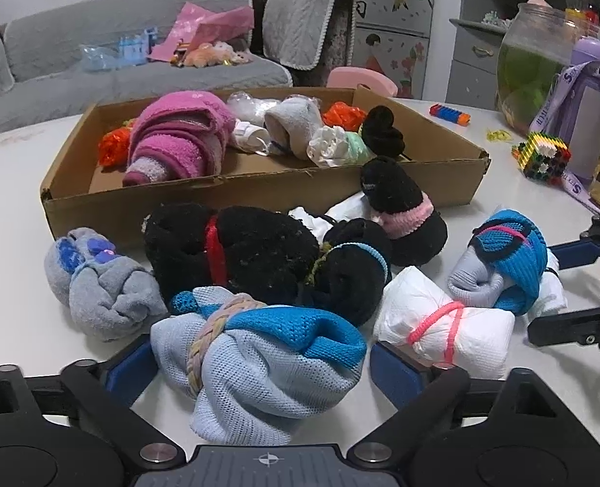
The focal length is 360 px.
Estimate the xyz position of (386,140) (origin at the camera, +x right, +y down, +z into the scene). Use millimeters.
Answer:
(74, -87, 294)

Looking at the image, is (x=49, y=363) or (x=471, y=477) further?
(x=49, y=363)

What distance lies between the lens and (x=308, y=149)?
28.8 cm

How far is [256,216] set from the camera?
159mm

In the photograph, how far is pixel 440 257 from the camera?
0.756 feet

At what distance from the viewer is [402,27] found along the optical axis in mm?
1312

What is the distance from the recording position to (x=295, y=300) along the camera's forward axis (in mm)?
147

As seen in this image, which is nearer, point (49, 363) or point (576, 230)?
point (49, 363)

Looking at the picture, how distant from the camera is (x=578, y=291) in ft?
0.70

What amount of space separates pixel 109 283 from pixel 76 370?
6.5cm

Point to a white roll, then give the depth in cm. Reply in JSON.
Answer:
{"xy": [444, 335], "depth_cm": 14.1}

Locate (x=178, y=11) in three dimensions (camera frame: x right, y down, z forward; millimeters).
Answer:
(-506, -1034, 1290)

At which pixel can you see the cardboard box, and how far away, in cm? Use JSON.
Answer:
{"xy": [259, 189], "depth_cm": 20.6}

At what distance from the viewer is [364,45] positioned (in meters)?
1.32

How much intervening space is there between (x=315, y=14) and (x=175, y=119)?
1.04 m

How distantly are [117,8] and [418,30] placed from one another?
1320 millimetres

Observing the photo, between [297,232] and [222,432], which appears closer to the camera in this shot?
[222,432]

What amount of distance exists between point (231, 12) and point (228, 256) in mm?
1397

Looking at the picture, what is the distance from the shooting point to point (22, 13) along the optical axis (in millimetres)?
1058
